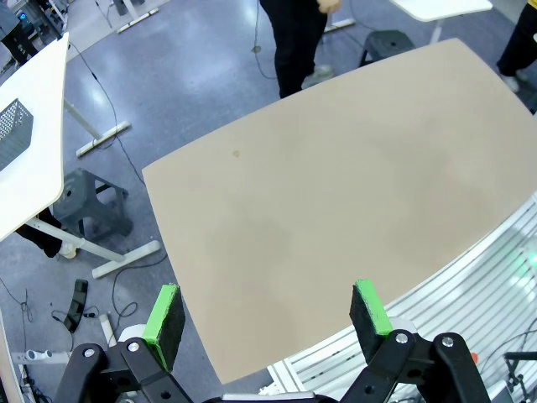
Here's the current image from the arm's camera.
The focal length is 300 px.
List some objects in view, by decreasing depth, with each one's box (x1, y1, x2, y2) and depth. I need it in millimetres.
gray plastic stool: [358, 30, 415, 67], 1480 mm
gray plastic stool: [53, 169, 133, 241], 1410 mm
gray mesh basket: [0, 99, 33, 170], 910 mm
white table: [0, 34, 160, 278], 882 mm

